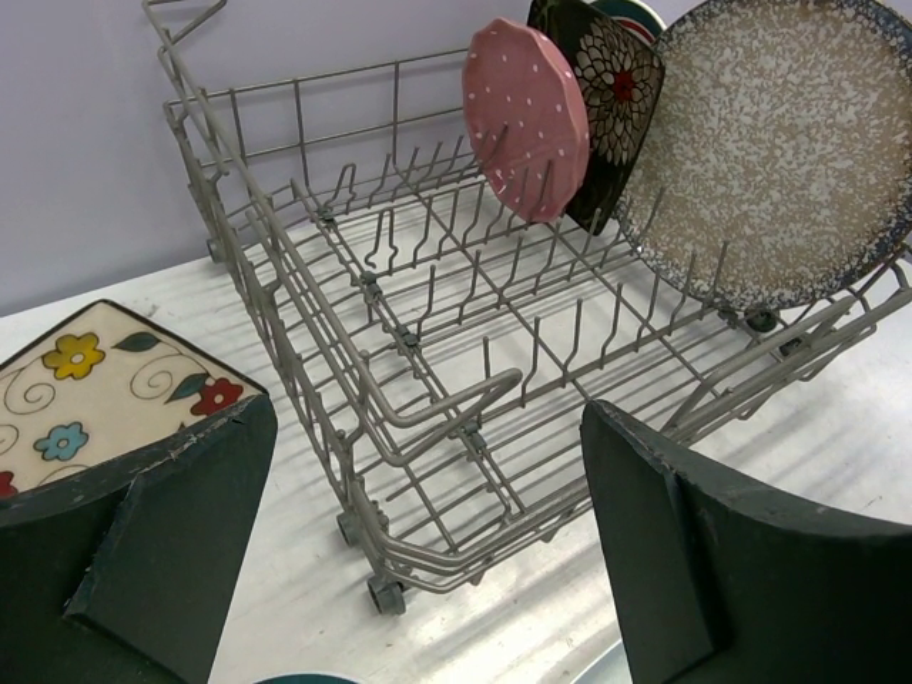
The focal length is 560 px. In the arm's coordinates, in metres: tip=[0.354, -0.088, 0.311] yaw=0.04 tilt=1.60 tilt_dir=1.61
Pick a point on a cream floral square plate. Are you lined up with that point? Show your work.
Cream floral square plate: pixel (106, 384)
Spot straight below the gripper: (402, 662)
Gap right in the image ≈ -0.270 m
Gap up in the image ≈ 0.205 m
Image right, in the arm's axes = (cos(yaw), sin(yaw)) = (cos(0.04), sin(0.04)) = (0.999, 0.040)
Image up, in the arm's axes = (-sin(yaw), cos(yaw)) = (-0.040, 0.999)
Move = gap right · image right + gap up · image up = -0.270 · (0.999, 0.040) + 0.205 · (-0.040, 0.999) = (-0.278, 0.194) m
Target = tip + move = (0.354, -0.088) + (-0.278, 0.194) = (0.076, 0.106) m
Length of the move = √((-0.278)² + 0.194²) = 0.339 m
Lined up (within 0.02 m)? 0.339 ≥ 0.02, so no
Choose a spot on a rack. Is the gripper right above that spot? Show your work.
Rack: pixel (442, 334)
Spot straight below the gripper: (402, 662)
Gap right in the image ≈ 0.022 m
Gap up in the image ≈ 0.283 m
Image right, in the arm's axes = (cos(yaw), sin(yaw)) = (cos(0.04), sin(0.04)) = (0.999, 0.040)
Image up, in the arm's axes = (-sin(yaw), cos(yaw)) = (-0.040, 0.999)
Move = gap right · image right + gap up · image up = 0.022 · (0.999, 0.040) + 0.283 · (-0.040, 0.999) = (0.011, 0.284) m
Target = tip + move = (0.354, -0.088) + (0.011, 0.284) = (0.365, 0.196) m
Length of the move = √(0.011² + 0.284²) = 0.284 m
Lined up (within 0.02 m)? 0.284 ≥ 0.02, so no
